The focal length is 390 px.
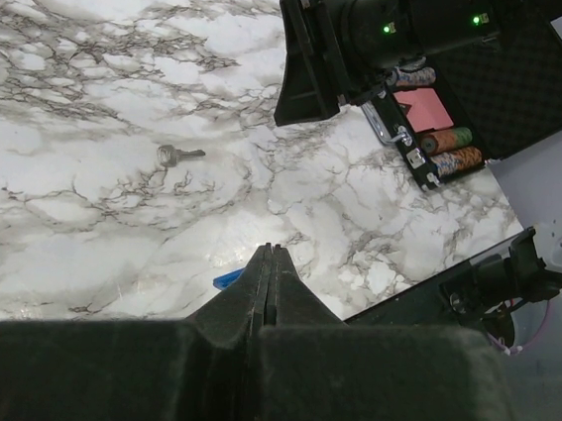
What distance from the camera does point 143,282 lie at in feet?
1.20

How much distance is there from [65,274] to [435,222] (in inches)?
21.40

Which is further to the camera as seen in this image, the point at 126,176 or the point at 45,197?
the point at 126,176

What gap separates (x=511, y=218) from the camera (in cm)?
79.2

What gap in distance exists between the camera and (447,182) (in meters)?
0.65

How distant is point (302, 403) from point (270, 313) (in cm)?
5.6

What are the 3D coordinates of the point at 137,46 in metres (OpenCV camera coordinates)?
(-0.176, -0.201, 0.473)

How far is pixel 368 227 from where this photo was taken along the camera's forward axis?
1.819 feet

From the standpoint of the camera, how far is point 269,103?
1.812 ft

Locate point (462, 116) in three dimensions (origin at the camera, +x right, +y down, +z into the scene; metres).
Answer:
(0.369, -0.192, 0.775)

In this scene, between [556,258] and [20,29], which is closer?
[20,29]

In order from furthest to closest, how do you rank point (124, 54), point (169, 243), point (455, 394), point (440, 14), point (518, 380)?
point (518, 380) → point (124, 54) → point (169, 243) → point (440, 14) → point (455, 394)

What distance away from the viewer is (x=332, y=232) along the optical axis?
0.51 meters

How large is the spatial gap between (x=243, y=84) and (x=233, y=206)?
19.4cm

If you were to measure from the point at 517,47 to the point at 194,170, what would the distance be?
68.2cm

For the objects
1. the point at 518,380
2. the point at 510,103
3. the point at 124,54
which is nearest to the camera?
the point at 124,54

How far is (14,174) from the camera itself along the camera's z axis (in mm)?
345

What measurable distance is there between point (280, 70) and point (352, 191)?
218 mm

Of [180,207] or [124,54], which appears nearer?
[180,207]

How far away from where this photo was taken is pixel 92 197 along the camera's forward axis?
372mm

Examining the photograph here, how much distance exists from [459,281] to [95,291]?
0.51 meters

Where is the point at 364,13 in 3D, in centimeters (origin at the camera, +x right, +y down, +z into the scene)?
(6.1, -14.5, 28.1)

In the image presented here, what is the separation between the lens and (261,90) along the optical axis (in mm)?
554
